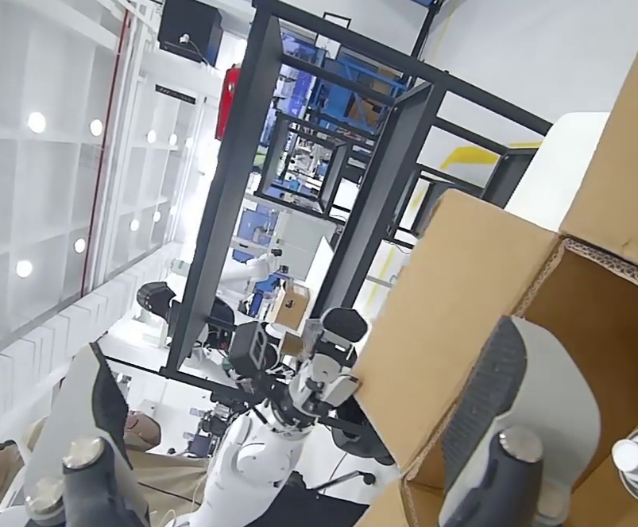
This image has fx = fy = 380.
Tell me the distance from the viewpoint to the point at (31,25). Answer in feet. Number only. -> 12.4
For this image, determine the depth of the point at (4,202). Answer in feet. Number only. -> 13.1
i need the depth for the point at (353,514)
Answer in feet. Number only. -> 3.3
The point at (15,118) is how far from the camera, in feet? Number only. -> 12.8
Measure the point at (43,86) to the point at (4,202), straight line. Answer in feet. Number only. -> 4.3
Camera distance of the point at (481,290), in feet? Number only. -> 0.9
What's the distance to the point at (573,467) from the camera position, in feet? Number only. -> 0.2
